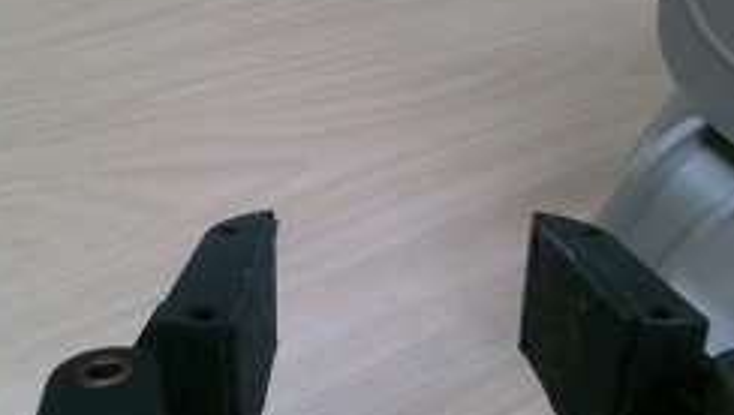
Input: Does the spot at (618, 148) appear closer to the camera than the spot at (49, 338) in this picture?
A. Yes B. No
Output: B. No
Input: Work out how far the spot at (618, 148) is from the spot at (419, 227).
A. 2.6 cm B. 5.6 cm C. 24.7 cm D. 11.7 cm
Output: D. 11.7 cm
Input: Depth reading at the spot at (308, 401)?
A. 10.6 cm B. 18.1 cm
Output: B. 18.1 cm
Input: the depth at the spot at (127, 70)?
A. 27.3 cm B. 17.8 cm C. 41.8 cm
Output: A. 27.3 cm
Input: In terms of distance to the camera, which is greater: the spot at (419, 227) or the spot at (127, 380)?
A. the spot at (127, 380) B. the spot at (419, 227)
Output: B. the spot at (419, 227)
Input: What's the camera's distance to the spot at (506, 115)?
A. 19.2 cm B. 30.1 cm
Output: B. 30.1 cm
